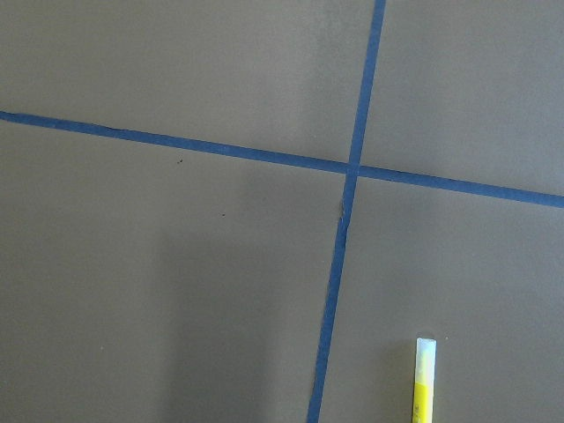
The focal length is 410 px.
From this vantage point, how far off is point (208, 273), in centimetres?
Roughly 37.2 centimetres.
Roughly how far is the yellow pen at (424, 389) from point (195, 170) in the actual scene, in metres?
Roughly 0.278 metres.
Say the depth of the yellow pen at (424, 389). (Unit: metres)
Roughly 0.343 metres.
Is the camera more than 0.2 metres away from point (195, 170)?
Yes.
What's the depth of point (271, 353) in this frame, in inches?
Roughly 14.3 inches.
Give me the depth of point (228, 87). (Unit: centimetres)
Roughly 38.8 centimetres.
